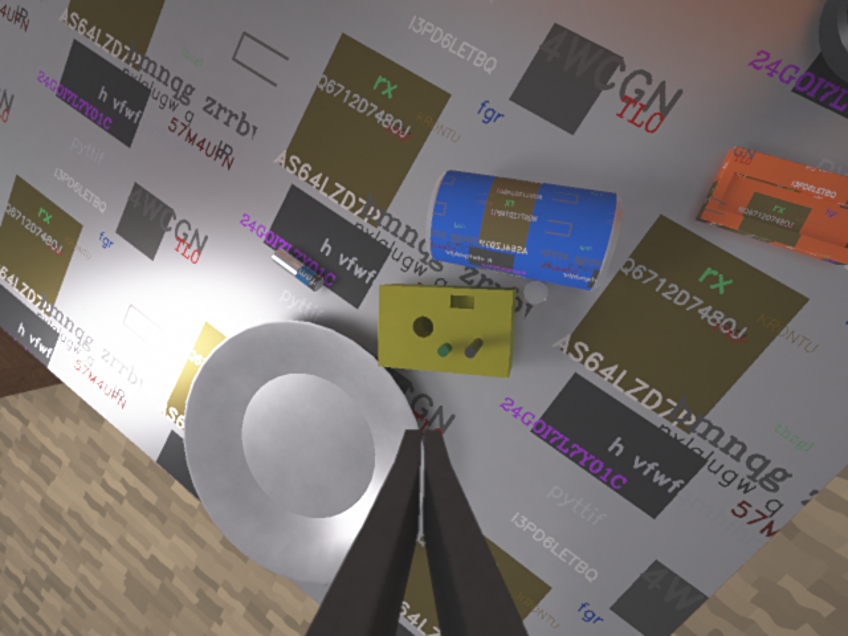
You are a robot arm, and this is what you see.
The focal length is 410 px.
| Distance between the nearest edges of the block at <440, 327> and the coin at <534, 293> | 0.006 metres |
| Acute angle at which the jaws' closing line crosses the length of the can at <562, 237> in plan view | 10° |
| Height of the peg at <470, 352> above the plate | 0.038 metres |
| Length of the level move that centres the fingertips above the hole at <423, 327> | 0.053 metres |
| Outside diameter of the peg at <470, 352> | 0.007 metres |
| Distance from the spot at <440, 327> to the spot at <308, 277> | 0.135 metres |
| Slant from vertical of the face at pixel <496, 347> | 90° |
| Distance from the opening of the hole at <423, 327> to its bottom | 0.028 metres |
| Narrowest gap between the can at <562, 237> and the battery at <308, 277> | 0.110 metres |
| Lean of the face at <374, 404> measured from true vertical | 70° |
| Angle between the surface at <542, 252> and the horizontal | 26° |
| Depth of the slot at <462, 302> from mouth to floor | 0.009 metres |
